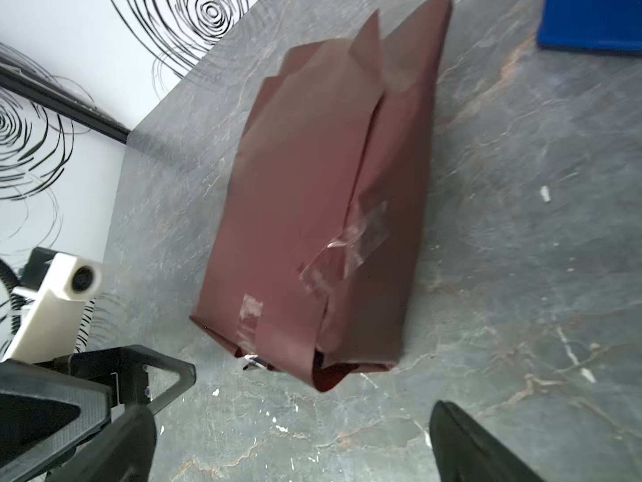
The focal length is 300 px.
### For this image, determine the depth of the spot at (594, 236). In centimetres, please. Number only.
16.7

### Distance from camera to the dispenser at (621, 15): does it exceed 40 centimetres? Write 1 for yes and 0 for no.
0

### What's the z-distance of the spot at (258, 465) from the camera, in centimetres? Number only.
25.2

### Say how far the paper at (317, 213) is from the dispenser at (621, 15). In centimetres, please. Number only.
17.0

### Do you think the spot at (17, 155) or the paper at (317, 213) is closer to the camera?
paper at (317, 213)

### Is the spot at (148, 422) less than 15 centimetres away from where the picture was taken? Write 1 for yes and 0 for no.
1

